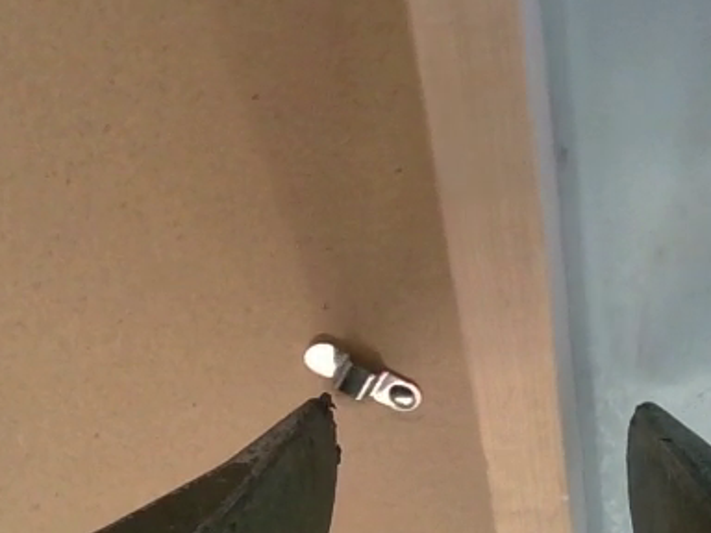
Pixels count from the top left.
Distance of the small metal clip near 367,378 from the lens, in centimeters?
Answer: 16.6 centimeters
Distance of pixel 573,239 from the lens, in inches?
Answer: 5.5 inches
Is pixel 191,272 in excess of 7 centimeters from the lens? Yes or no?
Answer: yes
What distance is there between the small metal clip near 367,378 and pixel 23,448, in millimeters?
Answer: 94 millimeters
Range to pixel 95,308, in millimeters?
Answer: 180 millimeters
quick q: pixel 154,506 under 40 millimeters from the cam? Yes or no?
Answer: no
